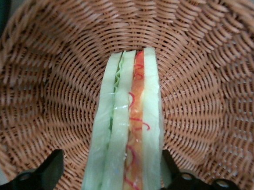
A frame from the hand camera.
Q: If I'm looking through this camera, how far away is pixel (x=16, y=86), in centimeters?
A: 18.2 cm.
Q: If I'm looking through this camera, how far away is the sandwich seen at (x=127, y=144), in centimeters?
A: 11.9 cm.
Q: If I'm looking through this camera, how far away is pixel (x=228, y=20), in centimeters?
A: 15.2 cm.
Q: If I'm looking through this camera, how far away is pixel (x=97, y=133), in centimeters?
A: 12.7 cm.
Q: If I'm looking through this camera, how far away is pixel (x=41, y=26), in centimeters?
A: 16.6 cm.
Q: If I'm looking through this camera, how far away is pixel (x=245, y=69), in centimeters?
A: 16.4 cm.
